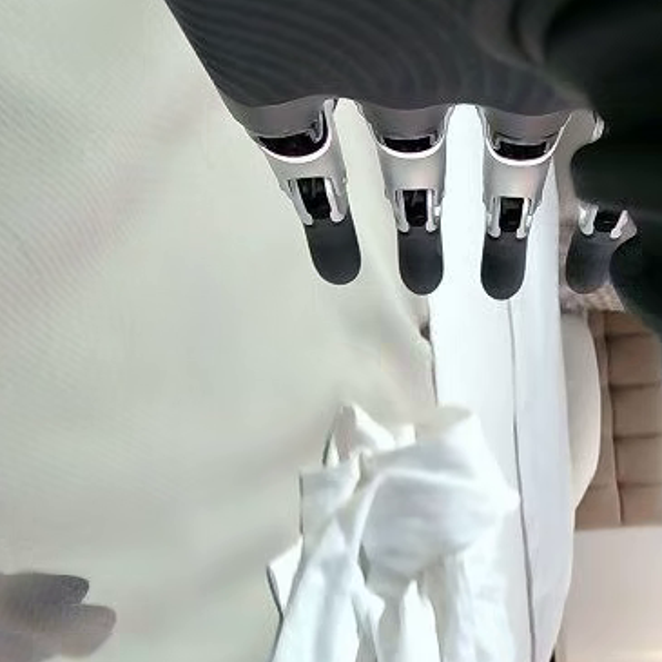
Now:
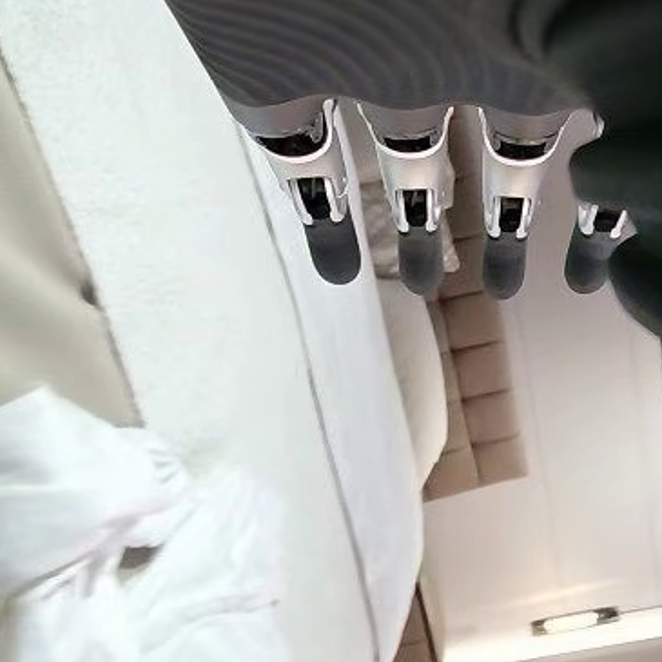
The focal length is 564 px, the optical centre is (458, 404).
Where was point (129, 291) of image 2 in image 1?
[443, 331]
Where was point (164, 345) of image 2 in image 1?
[454, 374]
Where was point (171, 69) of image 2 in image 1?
[467, 149]
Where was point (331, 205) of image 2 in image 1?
on the gripper
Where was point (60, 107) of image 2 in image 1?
hidden
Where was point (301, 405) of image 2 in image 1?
[511, 430]
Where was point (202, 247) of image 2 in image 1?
[473, 294]
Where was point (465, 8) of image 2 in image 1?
on the gripper
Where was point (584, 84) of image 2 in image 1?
on the gripper
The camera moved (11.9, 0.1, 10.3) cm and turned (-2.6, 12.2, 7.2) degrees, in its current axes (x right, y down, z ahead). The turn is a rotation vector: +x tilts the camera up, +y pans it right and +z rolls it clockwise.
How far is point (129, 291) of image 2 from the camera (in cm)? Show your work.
Match in image 1: (443, 331)
Lens distortion: small
Without the rotation = (443, 331) rotated by (2.6, -12.2, -7.2) degrees = (309, 312)
Shift in x = 309 − 129 = 180 px
Pixels from centre = 309 − 458 = -149 px
Depth = (focal length × move right − pixels from centre × move ahead) ÷ shift = (564 × 11.9 − (-149) × 10.3) ÷ 180 = (6711.6 − (-1534.7)) ÷ 180 = 8246.3 ÷ 180 = 45.8 cm
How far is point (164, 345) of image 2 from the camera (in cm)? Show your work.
Match in image 1: (454, 374)
Lens distortion: small
Without the rotation = (454, 374) rotated by (2.6, -12.2, -7.2) degrees = (326, 356)
Shift in x = 326 − 164 = 162 px
Pixels from centre = 326 − 458 = -132 px
Depth = (focal length × move right − pixels from centre × move ahead) ÷ shift = (564 × 11.9 − (-132) × 10.3) ÷ 162 = (6711.6 − (-1359.6)) ÷ 162 = 8071.2 ÷ 162 = 49.8 cm
